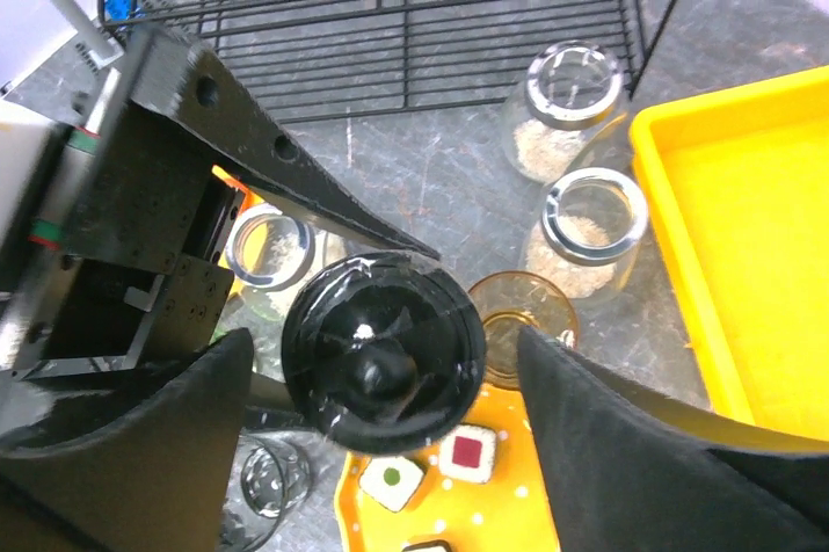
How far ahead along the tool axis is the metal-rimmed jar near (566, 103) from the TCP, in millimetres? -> 252 mm.
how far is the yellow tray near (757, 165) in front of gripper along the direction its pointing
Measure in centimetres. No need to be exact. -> 27 cm.
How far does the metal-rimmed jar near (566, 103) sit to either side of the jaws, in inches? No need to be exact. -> 5 in right.
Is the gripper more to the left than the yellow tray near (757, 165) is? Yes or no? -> Yes.
